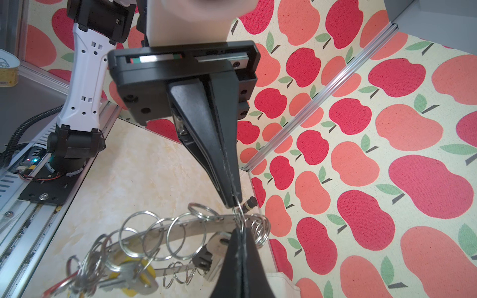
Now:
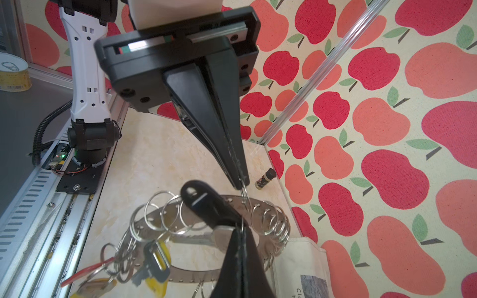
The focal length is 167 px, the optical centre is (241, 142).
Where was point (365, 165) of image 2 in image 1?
[340, 203]
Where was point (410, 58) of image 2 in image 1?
[379, 113]
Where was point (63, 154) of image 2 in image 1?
[36, 158]
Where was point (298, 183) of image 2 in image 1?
[277, 214]
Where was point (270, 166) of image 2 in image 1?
[252, 194]
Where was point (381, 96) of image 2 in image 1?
[356, 141]
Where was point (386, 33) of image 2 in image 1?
[361, 89]
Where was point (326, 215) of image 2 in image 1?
[302, 250]
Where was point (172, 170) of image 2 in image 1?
[152, 188]
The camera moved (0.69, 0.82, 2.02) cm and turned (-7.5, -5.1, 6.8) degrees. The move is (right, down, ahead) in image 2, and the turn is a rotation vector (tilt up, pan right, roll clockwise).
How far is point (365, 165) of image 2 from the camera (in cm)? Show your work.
Match in image 1: (340, 203)
Lens distortion: small
Corrected for the turn = (340, 203) rotated by (7.5, 5.1, -6.8) degrees = (363, 169)
Shift in y = 169 − 165 = 4 px, too small to triangulate
Depth by eye ≈ 60.9 cm
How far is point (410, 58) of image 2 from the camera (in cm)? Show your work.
Match in image 1: (379, 113)
Lens distortion: small, but non-square pixels can throw off triangulation
Depth by eye ≈ 56.4 cm
